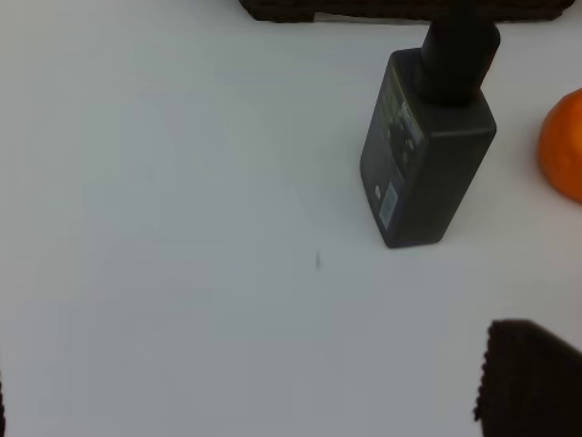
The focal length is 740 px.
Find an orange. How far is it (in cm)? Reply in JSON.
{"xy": [571, 147], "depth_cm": 43.8}
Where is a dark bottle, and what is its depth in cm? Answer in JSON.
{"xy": [432, 129], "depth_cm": 35.7}
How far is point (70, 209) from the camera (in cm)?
44.9
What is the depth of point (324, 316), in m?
0.406
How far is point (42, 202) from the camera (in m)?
0.452
